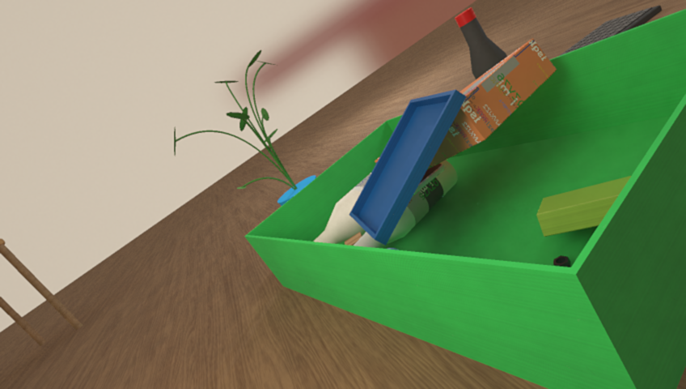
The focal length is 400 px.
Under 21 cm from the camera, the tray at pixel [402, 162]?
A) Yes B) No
B
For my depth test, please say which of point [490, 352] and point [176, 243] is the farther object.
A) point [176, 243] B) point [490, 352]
A
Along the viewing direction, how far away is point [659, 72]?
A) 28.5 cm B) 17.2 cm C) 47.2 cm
C
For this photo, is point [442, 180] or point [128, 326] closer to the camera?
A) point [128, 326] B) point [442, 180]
B
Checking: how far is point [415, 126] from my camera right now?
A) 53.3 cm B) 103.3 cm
A
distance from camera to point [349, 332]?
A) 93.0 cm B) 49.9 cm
B
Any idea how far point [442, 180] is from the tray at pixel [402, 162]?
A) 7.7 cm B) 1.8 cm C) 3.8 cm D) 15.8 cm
D
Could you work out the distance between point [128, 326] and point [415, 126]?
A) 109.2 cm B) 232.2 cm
A
